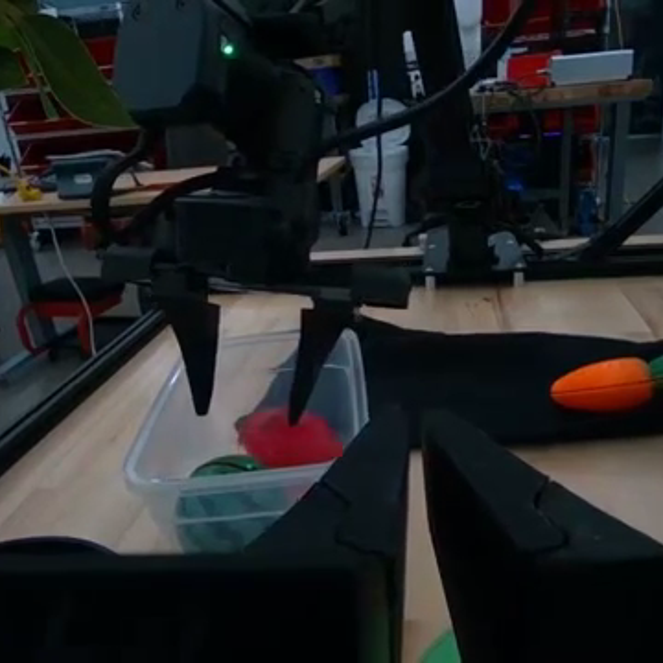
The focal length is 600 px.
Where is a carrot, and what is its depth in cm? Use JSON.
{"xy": [612, 385], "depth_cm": 44.0}
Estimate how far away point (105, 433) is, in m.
0.500
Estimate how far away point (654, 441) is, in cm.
41.8
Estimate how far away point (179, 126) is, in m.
0.294
